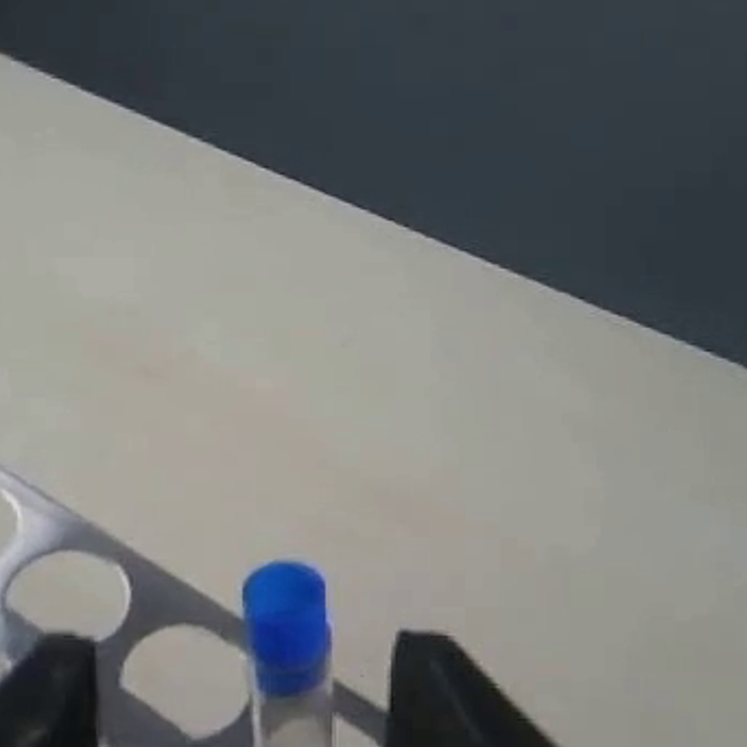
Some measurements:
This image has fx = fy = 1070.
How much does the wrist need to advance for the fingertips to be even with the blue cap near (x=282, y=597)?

1.1 in

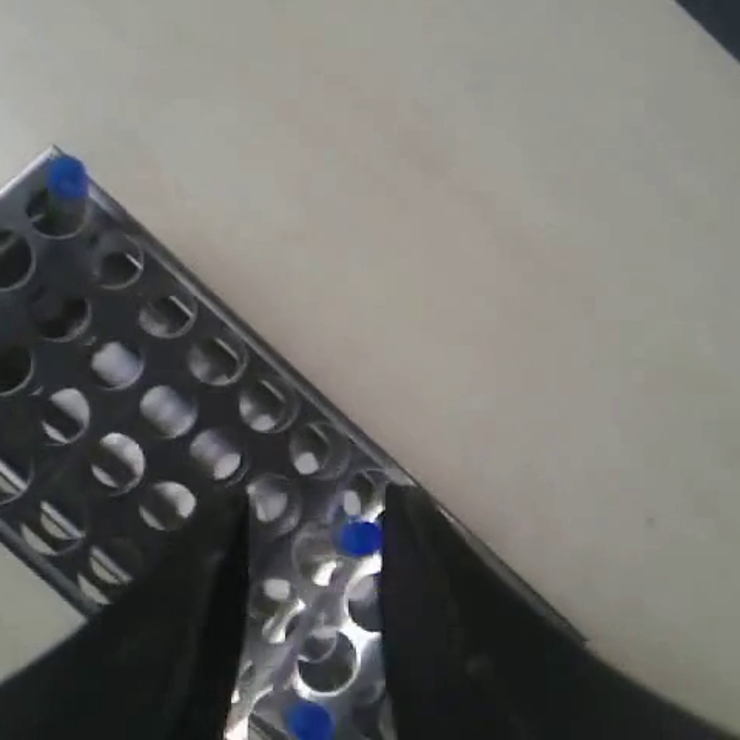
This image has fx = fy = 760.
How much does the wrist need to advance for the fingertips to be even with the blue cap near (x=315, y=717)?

3.1 in

